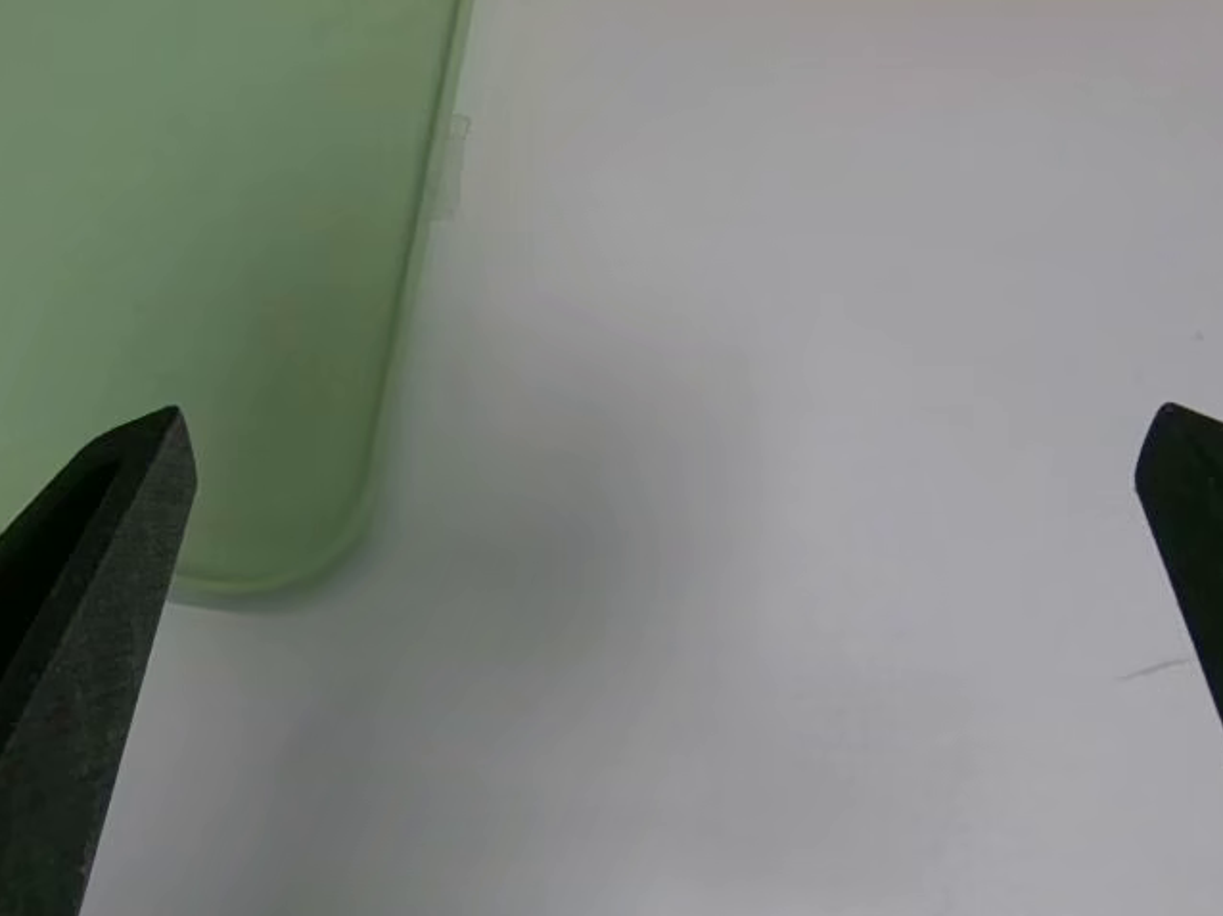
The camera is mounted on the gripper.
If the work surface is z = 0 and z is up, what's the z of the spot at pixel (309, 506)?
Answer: 0 mm
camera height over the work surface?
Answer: 310 mm
